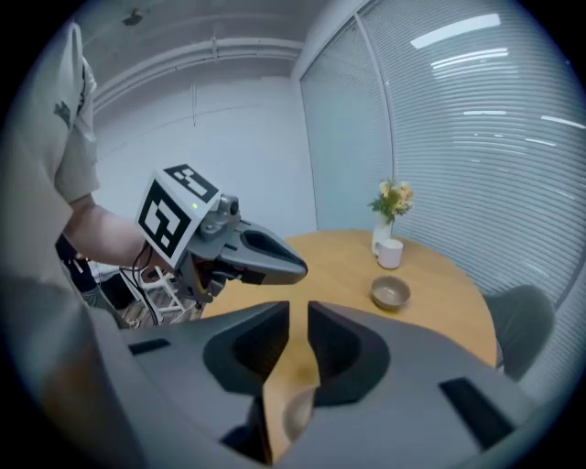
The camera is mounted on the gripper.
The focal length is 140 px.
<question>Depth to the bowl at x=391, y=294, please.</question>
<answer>About 14.3 inches.</answer>
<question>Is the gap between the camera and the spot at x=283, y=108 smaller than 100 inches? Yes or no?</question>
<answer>Yes.</answer>
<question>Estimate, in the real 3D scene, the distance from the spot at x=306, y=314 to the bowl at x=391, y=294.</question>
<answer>About 10.7 inches.</answer>
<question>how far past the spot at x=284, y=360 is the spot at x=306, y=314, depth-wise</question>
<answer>About 4.5 inches.</answer>
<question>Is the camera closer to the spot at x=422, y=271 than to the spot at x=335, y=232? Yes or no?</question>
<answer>Yes.</answer>
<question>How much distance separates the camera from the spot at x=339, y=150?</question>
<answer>About 42.9 inches.</answer>
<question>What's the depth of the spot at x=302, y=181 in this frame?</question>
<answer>About 69.0 inches.</answer>
